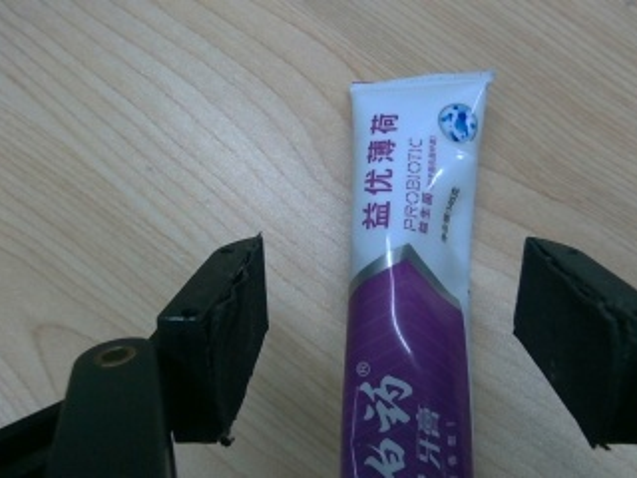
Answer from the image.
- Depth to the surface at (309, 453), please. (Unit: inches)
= 4.9
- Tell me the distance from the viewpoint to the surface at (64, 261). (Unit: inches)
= 5.7
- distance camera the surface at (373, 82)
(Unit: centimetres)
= 15.0
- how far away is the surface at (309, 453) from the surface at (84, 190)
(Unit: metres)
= 0.111
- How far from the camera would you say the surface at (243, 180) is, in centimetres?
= 14.6
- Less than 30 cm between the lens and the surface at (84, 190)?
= Yes
